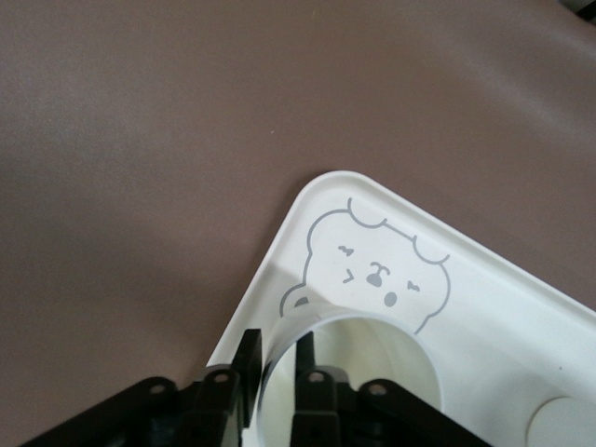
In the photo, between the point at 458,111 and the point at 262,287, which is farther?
the point at 458,111

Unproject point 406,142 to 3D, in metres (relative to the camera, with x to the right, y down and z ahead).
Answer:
(0.069, -0.055, 0.235)

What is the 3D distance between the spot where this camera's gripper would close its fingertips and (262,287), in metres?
0.06

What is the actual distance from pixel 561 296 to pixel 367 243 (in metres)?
0.14

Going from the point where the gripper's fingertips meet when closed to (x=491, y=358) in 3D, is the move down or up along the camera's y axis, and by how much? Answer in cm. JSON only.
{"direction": "down", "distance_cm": 2.5}

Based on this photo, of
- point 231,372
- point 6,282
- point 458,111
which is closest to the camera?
point 231,372

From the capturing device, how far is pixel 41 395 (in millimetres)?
197

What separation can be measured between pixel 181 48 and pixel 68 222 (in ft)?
0.39

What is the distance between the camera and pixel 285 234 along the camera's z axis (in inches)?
8.45

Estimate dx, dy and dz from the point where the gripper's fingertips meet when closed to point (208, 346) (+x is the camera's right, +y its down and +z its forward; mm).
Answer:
(-44, 8, 48)

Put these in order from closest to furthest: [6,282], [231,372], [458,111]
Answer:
[231,372] → [6,282] → [458,111]

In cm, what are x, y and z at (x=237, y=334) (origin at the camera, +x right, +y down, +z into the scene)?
(-3.6, 6.2, 20.9)

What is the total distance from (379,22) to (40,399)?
30.1 cm

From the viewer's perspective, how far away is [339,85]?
0.748 feet

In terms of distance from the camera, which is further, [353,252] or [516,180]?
[516,180]

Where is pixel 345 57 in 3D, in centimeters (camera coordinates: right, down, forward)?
(2.8, -10.9, 22.9)

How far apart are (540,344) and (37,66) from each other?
357mm

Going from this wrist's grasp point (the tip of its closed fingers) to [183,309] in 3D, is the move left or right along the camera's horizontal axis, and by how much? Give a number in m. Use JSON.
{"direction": "left", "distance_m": 0.058}

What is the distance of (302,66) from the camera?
225mm

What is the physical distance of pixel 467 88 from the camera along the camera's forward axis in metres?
0.24

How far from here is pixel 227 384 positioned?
116mm

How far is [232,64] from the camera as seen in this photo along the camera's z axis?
217 millimetres

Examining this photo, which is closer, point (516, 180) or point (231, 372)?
point (231, 372)

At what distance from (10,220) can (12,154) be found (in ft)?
0.12

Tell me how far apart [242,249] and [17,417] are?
0.15 metres

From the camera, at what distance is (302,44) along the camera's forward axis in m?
0.23

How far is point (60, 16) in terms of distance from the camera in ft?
0.66
